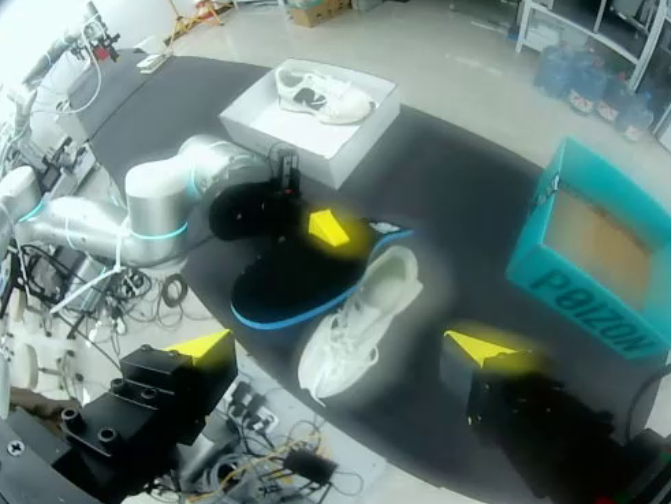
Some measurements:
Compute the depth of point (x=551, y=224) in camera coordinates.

approximately 49.1 cm

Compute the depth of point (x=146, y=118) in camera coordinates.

approximately 94.4 cm

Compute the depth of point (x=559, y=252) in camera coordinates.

approximately 46.8 cm

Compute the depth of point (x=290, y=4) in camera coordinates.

approximately 223.9 cm

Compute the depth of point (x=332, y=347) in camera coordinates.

approximately 42.7 cm

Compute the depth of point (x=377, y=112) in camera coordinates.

approximately 58.6 cm

